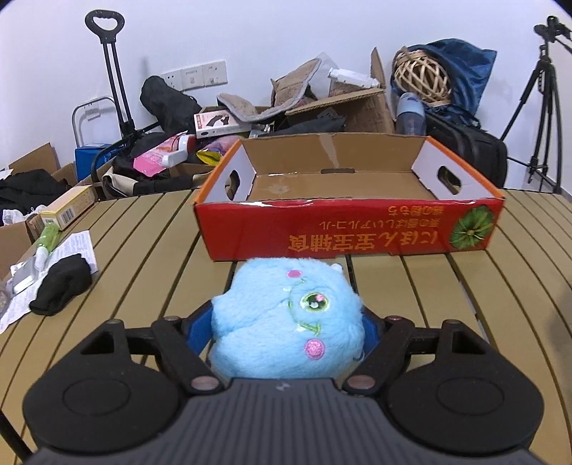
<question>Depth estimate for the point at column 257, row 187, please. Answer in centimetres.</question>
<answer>Its depth is about 41.7 centimetres.</answer>
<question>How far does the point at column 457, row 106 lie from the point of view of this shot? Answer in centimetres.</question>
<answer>Maybe 61.9 centimetres.</answer>
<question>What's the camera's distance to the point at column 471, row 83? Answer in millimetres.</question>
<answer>About 556 millimetres.</answer>
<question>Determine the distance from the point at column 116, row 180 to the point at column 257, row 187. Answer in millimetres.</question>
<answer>Close to 399 millimetres.</answer>
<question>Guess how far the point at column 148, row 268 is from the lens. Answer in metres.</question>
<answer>It's roughly 0.281 metres from the lens.</answer>
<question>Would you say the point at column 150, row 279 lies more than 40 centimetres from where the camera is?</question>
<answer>nope</answer>
